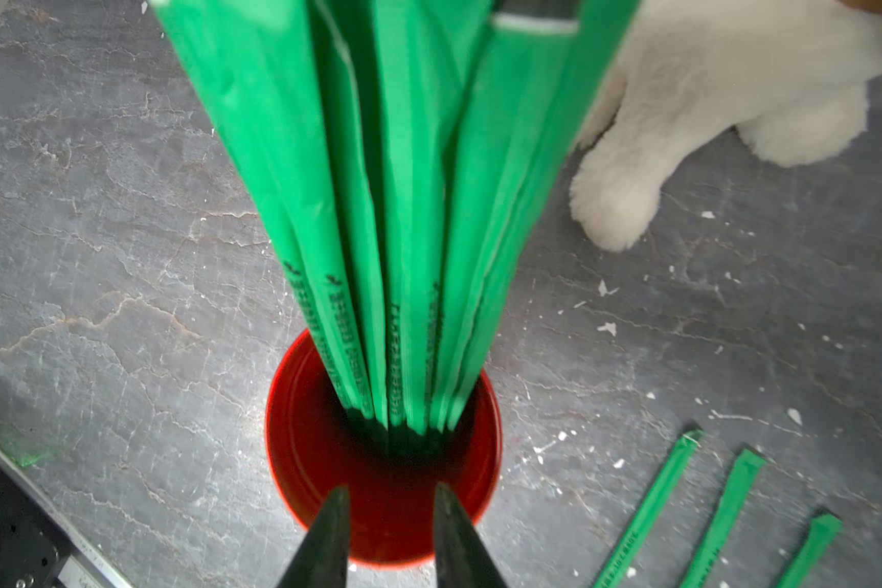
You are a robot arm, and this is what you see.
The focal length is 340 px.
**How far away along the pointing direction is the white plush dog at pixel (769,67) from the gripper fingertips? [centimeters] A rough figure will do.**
9

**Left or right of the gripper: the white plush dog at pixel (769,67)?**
right

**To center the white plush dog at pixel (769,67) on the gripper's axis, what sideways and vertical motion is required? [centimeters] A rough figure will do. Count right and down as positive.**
14, -11

